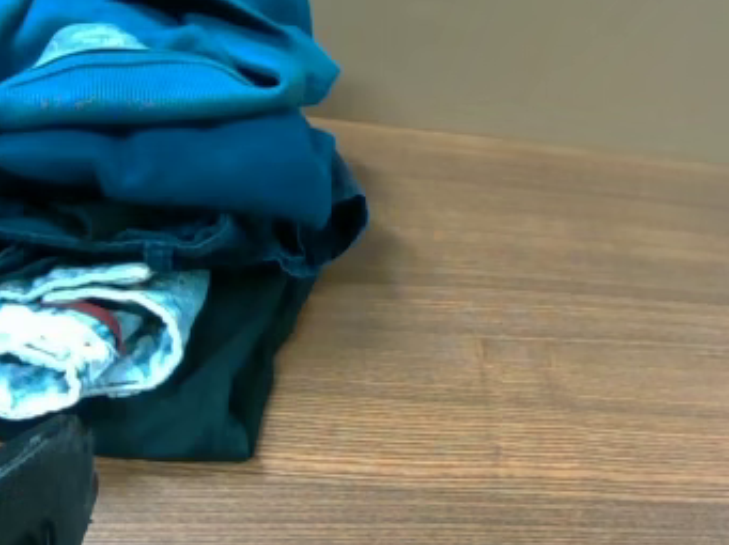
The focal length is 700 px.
Prompt: How far laterally do the gripper fingers have to travel to be aligned with the sewn label located at (80, 37)? Give it in inches. Format: JSON Positive means left.
Response: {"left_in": 5.8}

Prompt: How far away along the pointing direction is the sewn label located at (80, 37) from the gripper fingertips? Give it in inches. Format: JSON
Response: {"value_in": 8.5}

